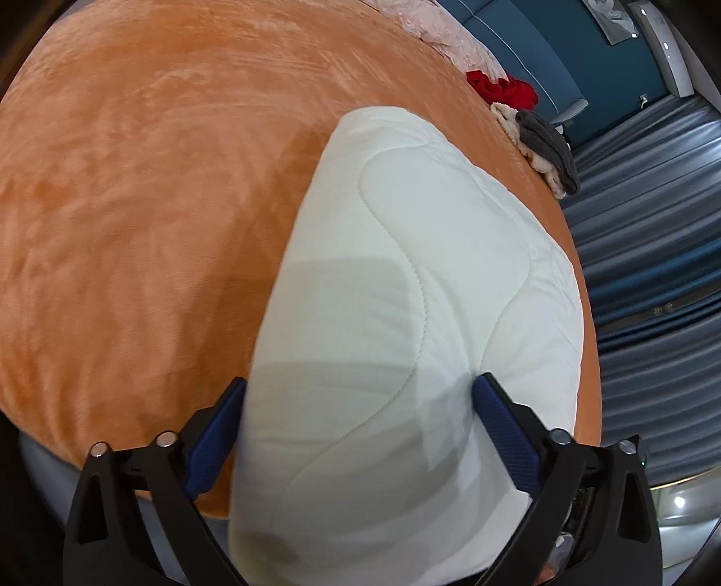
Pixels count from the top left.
### Give me the direct distance from point (470, 279) to point (587, 204).
A: 2.083 m
B: 3.172 m
A: 2.083 m

### Give me the direct distance from point (385, 447) to point (264, 513).
A: 0.053 m
B: 0.026 m
A: 0.053 m

### Give me the direct distance from point (339, 65) to point (278, 179).
A: 0.141 m
B: 0.276 m
B: 0.276 m

### Find the distance between point (358, 381) and the camera.
A: 0.098 m
B: 0.156 m
A: 0.098 m

### Check whether the distance from the camera to point (278, 179) exceeds 0.08 m.
A: Yes
B: No
A: Yes

### Point (339, 65) closer than 0.16 m to the lens?
A: Yes
B: No
B: No

### What depth does the camera see point (385, 447) at?
A: 0.025 m
B: 0.093 m
C: 0.178 m
D: 0.048 m
B: 0.093 m

### Which is closer to the camera if you compare point (470, 279) and point (587, 204)?
A: point (470, 279)
B: point (587, 204)
A: point (470, 279)

